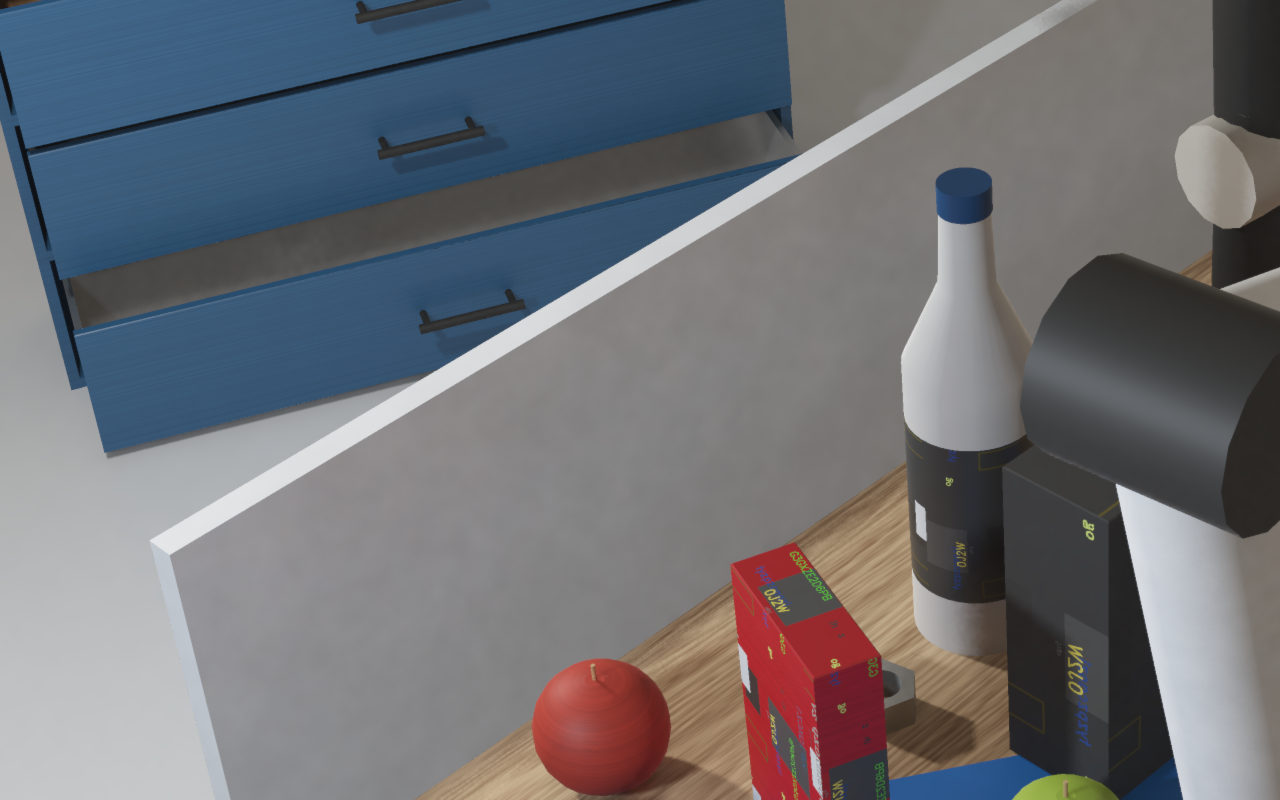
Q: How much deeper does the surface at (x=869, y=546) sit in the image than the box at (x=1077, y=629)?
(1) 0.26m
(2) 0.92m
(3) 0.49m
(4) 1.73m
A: 1
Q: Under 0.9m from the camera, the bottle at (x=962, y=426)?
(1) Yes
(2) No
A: 2
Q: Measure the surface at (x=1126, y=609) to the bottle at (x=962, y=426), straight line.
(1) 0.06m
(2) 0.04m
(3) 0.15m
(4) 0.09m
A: 3
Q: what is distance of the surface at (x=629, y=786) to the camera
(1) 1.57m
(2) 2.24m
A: 1
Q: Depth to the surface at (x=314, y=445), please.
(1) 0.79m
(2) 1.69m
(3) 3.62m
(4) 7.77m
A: 2
